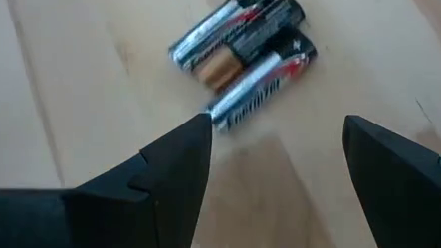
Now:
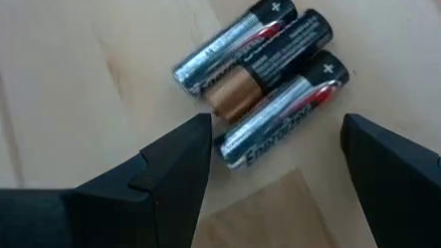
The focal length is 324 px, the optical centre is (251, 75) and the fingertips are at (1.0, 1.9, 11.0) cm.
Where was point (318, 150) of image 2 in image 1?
[292, 116]
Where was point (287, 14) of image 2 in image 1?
out of view
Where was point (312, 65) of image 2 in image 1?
[284, 42]
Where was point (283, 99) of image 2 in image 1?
[259, 72]
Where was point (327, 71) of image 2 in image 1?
[296, 47]
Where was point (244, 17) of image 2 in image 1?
[227, 3]
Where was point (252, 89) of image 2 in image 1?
[234, 64]
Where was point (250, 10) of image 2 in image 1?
out of view
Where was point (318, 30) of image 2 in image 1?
[289, 12]
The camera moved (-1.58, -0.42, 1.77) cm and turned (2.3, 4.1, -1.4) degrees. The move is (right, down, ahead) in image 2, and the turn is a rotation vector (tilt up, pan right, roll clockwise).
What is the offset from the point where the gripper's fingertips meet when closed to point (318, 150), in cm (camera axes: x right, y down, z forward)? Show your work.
In image 1: (292, 116)
Lens distortion: small
With the camera's turn undone = (292, 116) rotated by (-2.3, -4.1, 1.4) degrees = (268, 130)
Disparity in x = 268 - 318 = -50 px
Pixels from centre = 268 - 251 = 17 px
Depth = (focal length * move right - pixels from centre * move ahead) / disparity = (324 * (-1.58) - 17 * 1.77) / (-50) = (-511.92 - 30.09) / (-50) = -542.01 / (-50) = 10.8 cm
Right of the camera = (x - centre x) * depth / focal length = (318 - 251) * 10.8 / 324 = 2.2 cm
Down from the camera = (y - centre y) * depth / focal length = (150 - 75) * 10.8 / 324 = 2.5 cm
From the fingertips = (right, down, depth) - fingertips = (2.2, 2.5, 10.8) - (1.0, 1.9, 11.0) = (1.2, 0.6, -0.2) cm
Between the fingers? yes
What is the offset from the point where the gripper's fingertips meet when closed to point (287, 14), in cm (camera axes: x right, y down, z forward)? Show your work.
In image 1: out of view, so can't triangulate
Depth by eye ~ 11.2 cm
Right of the camera = (x - centre x) * depth / focal length = (287 - 251) * 11.2 / 324 = 1.2 cm
Down from the camera = (y - centre y) * depth / focal length = (14 - 75) * 11.2 / 324 = -2.1 cm
From the fingertips = (right, down, depth) - fingertips = (1.2, -2.1, 11.2) - (1.0, 1.9, 11.0) = (0.2, -4.0, 0.2) cm
Between the fingers? no
